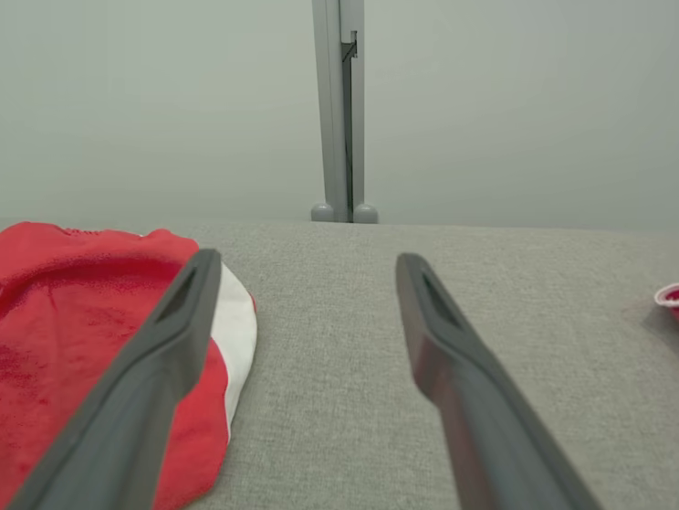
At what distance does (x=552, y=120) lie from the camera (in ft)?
2.048

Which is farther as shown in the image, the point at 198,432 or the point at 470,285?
the point at 470,285

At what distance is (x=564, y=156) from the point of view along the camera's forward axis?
65.0 cm

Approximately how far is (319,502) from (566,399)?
14.0 cm

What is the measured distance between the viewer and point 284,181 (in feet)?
2.404

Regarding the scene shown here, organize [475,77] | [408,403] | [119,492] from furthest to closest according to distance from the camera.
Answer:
[475,77], [408,403], [119,492]

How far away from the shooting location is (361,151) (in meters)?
0.689

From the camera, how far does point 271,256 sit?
15.02 inches

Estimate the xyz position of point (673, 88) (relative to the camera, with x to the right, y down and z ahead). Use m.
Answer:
(0.430, -0.215, 0.582)

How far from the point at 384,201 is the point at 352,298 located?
1.398ft

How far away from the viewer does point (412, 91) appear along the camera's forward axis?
0.631m

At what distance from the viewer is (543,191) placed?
0.681 meters

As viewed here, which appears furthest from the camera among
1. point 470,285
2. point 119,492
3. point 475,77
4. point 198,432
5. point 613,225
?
point 613,225

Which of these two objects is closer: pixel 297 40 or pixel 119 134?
pixel 297 40

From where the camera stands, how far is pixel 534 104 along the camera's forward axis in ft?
2.024

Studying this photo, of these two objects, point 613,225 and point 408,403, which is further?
point 613,225

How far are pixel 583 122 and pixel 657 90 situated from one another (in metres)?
0.092

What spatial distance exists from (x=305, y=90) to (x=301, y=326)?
458 millimetres

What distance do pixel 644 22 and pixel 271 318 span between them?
585 millimetres

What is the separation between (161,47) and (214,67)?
0.085 metres

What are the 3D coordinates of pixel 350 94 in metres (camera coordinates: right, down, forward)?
(0.016, -0.241, 0.666)

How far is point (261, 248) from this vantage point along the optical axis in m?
0.396

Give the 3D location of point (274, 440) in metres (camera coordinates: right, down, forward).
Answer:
(-0.033, 0.093, 0.225)
